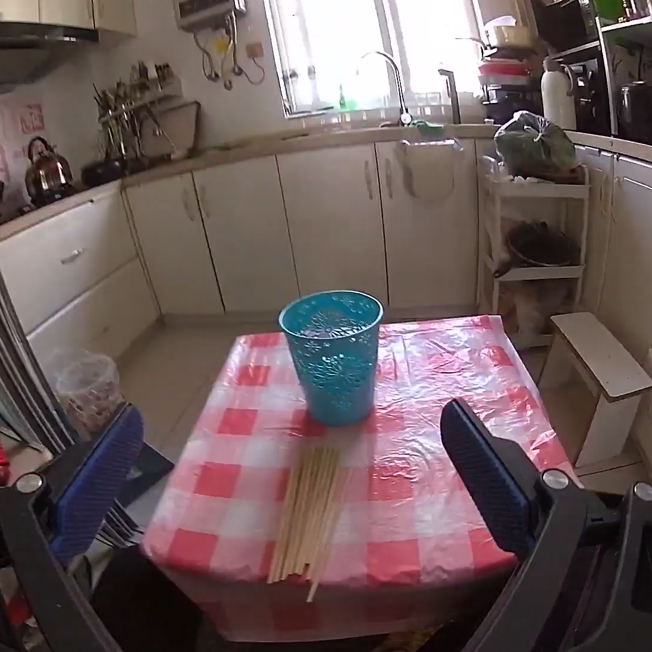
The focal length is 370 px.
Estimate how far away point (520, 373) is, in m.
0.498
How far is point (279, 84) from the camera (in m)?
1.639
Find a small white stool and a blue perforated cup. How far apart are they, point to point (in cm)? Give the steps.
Small white stool: pixel (584, 349), depth: about 71.8 cm
Blue perforated cup: pixel (346, 344), depth: about 42.2 cm
Gap in the image plane: about 69.7 cm
Depth gap = 71.8 - 42.2 = 29.6 cm
Total distance = sqrt(gap in the image plane^2 + depth gap^2) = sqrt(69.7^2 + 29.6^2) = 75.7 cm
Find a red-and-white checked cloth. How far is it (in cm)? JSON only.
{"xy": [412, 542], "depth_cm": 30.5}
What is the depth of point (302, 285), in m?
1.526
